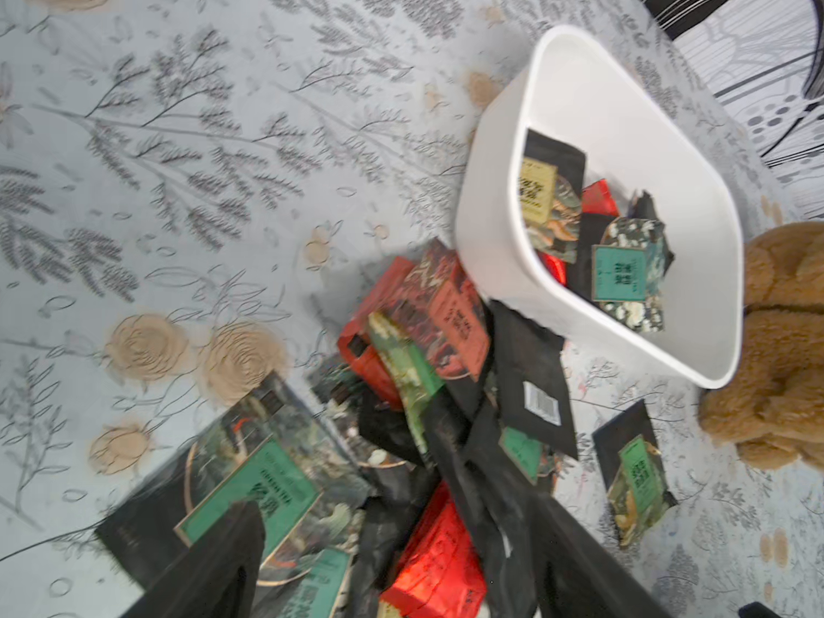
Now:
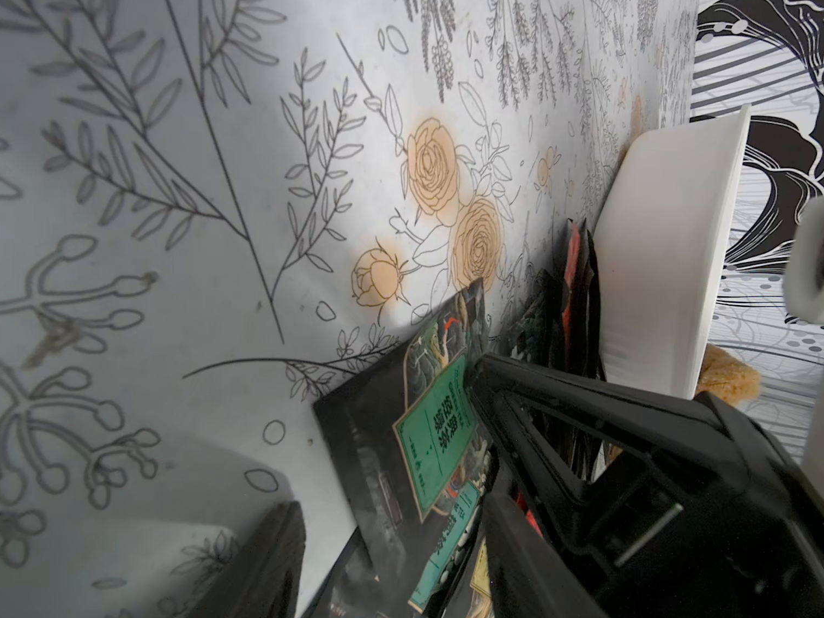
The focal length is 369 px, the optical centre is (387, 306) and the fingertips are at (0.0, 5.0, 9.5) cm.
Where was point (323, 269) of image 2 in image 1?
[59, 471]
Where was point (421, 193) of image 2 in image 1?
[141, 370]
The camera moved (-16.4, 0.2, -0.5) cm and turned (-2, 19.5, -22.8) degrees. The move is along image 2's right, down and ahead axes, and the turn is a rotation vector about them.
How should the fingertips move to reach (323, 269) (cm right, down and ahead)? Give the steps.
Match in image 1: (59, 471)
Lens distortion: small
Without the rotation = (59, 471) rotated by (2, -19.5, 22.8) degrees = (-347, 294)
Shift in x = -347 - 323 = -670 px
Pixels from centre = -347 - 387 = -734 px
Depth = (focal length * move right - pixels from centre * move ahead) / shift = (369 * (-16.4) - (-734) * (-0.5)) / (-670) = (-6051.6 - 367) / (-670) = -6418.6 / (-670) = 9.6 cm
Right of the camera = (x - centre x) * depth / focal length = (323 - 387) * 9.6 / 369 = -1.7 cm
Down from the camera = (y - centre y) * depth / focal length = (269 - 306) * 9.6 / 369 = -1.0 cm
From the fingertips = (right, down, depth) - fingertips = (-1.7, -1.0, 9.6) - (0.0, 5.0, 9.5) = (-1.7, -6.0, 0.1) cm
If I closed now, would that point be between the fingertips? no
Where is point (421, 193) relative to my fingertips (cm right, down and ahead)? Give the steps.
Match in image 1: (141, 370)
Lens distortion: small
Without the rotation = (141, 370) rotated by (2, -19.5, 22.8) degrees = (-109, 209)
Shift in x = -109 - 421 = -530 px
Pixels from centre = -109 - 387 = -496 px
Depth = (focal length * move right - pixels from centre * move ahead) / shift = (369 * (-16.4) - (-496) * (-0.5)) / (-530) = (-6051.6 - 248) / (-530) = -6299.6 / (-530) = 11.9 cm
Right of the camera ≈ 1.1 cm
Down from the camera ≈ -3.4 cm
From the fingertips = (right, down, depth) - fingertips = (1.1, -3.4, 11.9) - (0.0, 5.0, 9.5) = (1.1, -8.4, 2.4) cm
If I closed now, would that point be between the fingertips? no
